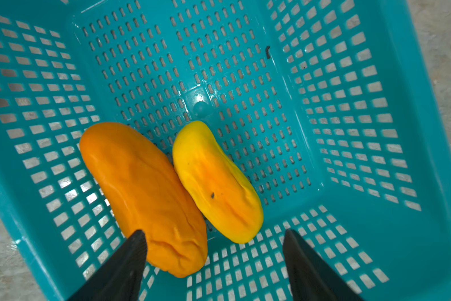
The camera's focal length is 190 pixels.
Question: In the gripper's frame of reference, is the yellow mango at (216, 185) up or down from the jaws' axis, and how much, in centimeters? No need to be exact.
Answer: down by 3

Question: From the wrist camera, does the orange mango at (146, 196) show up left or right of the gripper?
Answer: left

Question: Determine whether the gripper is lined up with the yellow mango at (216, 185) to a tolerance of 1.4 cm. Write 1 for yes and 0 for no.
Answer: 0

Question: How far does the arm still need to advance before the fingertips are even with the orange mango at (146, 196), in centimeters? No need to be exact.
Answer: 5

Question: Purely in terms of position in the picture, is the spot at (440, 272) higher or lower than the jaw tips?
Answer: lower

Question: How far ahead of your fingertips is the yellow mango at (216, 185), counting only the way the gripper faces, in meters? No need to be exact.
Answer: 0.07

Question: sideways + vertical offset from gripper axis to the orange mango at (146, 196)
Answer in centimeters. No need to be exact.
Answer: left by 6 and down by 3

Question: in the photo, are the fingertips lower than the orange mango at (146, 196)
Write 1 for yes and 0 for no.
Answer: 1

